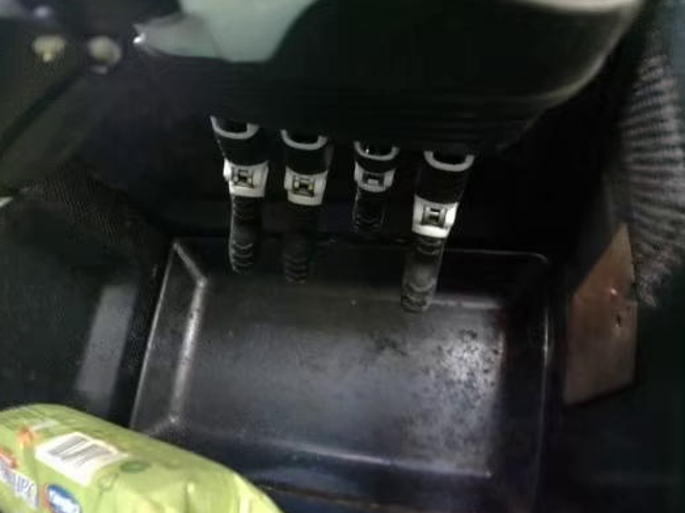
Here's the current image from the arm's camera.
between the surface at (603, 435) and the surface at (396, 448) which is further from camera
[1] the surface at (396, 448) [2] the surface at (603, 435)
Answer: 1
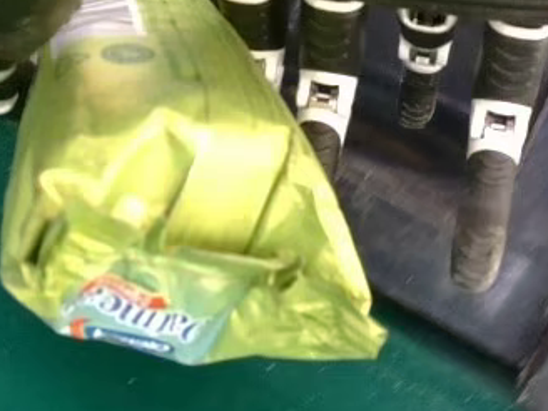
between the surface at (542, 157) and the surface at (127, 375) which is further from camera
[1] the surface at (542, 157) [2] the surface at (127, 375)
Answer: 1
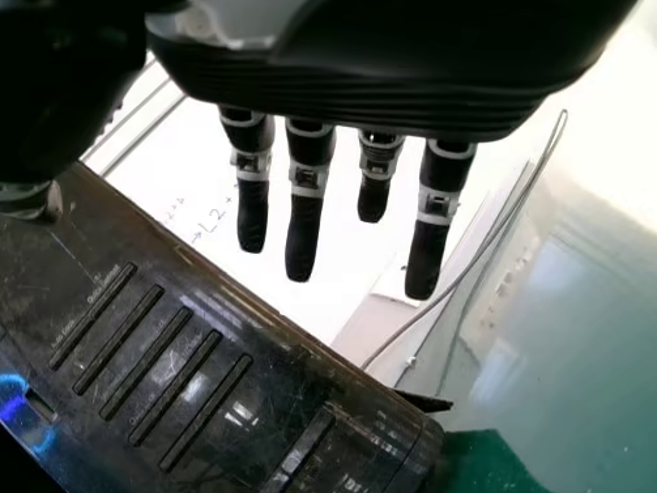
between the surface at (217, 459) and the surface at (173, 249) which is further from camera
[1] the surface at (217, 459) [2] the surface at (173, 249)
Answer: 2
